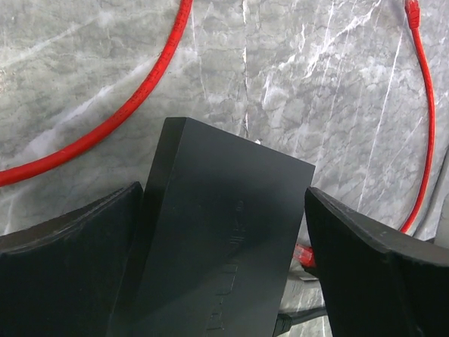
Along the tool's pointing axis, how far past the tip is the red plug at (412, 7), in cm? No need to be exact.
22 cm.
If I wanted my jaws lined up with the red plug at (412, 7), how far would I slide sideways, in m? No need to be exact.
Right 0.18 m.
